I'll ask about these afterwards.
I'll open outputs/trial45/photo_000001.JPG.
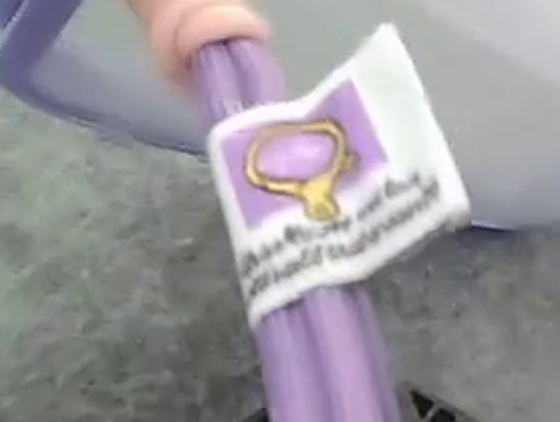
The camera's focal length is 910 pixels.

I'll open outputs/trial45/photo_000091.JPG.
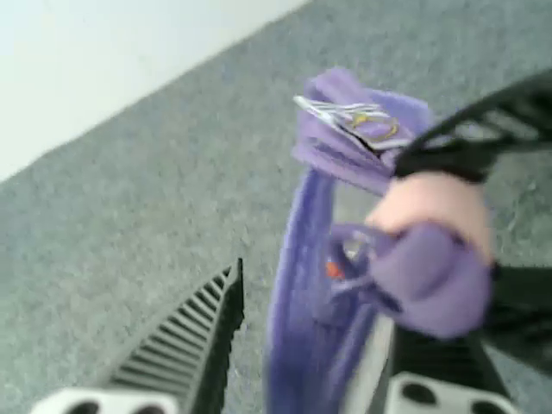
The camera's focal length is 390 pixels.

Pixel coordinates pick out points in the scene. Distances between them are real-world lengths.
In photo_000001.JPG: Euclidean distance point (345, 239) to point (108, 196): 226 mm
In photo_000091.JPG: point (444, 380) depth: 77 mm
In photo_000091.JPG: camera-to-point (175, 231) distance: 384 mm
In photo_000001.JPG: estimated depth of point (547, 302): 336 mm
